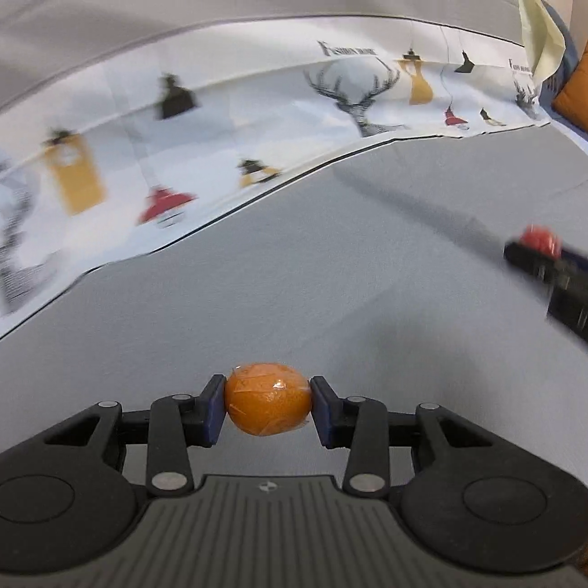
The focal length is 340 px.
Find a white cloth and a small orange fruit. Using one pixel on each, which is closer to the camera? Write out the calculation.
White cloth: pixel (234, 149), depth ≈ 45.1 cm
Small orange fruit: pixel (267, 398), depth ≈ 12.3 cm
Comparison: 12.3 < 45.1
Answer: small orange fruit
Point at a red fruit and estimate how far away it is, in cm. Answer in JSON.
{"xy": [538, 238], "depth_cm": 16.5}
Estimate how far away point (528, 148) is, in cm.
49.3
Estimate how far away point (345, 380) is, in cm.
27.3
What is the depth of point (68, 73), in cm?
29.2
